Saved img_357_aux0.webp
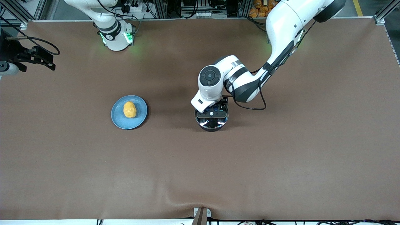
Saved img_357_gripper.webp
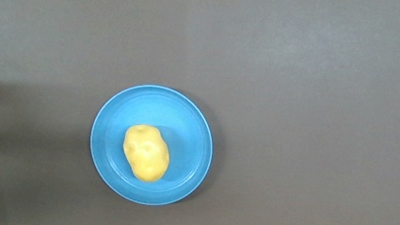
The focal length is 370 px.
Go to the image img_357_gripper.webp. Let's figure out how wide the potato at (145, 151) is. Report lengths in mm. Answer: 63
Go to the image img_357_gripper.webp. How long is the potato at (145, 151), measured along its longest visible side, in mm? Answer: 89
